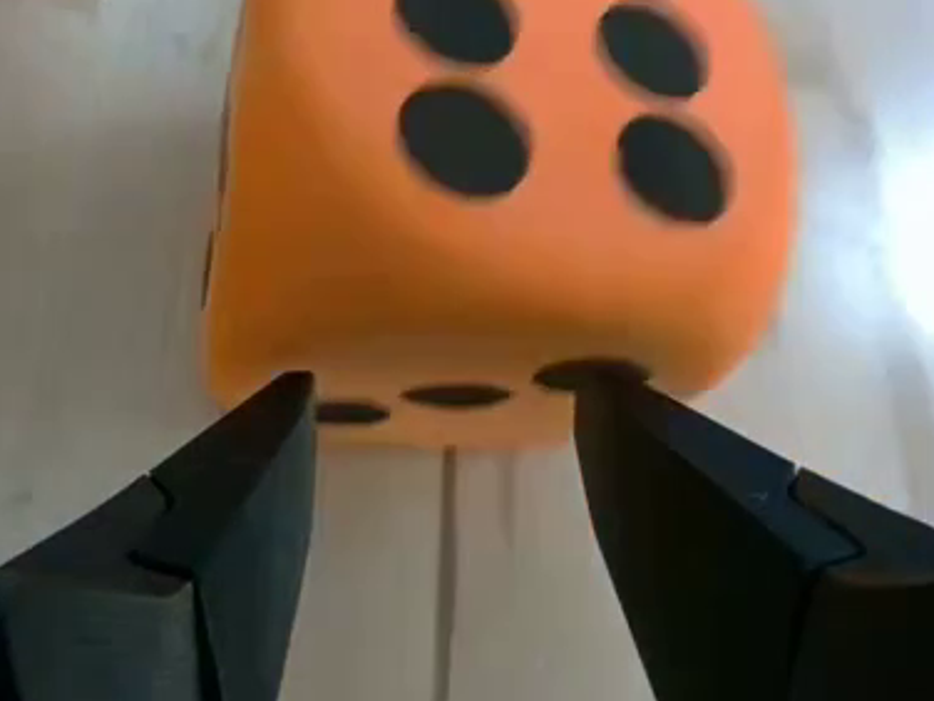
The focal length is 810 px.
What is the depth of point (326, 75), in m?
0.094
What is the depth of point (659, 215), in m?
0.100
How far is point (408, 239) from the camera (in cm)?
9.1
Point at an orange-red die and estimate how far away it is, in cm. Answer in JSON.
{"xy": [507, 205], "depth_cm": 9.4}
